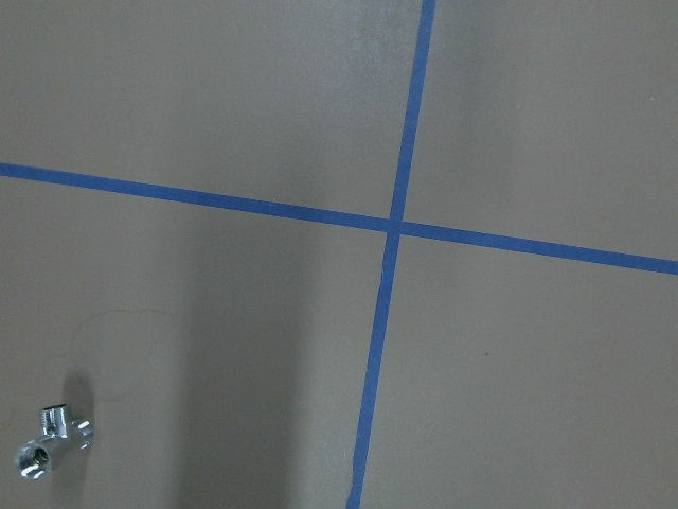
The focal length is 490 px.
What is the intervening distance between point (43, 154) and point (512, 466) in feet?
1.421

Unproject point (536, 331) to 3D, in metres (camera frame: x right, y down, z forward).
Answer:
(0.152, 0.059, 0.376)

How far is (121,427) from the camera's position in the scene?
376mm

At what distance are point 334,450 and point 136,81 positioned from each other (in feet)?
1.060

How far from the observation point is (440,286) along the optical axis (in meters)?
0.377

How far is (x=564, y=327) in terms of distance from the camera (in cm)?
37.6

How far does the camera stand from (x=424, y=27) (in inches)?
15.03

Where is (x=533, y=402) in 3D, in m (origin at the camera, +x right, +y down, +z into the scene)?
(0.149, 0.113, 0.374)

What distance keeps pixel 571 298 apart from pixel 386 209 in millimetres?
158

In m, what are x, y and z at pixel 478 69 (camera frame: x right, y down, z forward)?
(0.108, -0.143, 0.381)

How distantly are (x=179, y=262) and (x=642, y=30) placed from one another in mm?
402

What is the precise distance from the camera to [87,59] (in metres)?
0.382

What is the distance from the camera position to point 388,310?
1.236 feet

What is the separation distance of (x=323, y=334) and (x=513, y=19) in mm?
285

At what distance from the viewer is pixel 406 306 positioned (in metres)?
0.377

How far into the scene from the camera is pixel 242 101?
381 millimetres

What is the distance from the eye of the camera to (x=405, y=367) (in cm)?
37.6

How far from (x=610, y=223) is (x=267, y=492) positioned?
1.096 feet
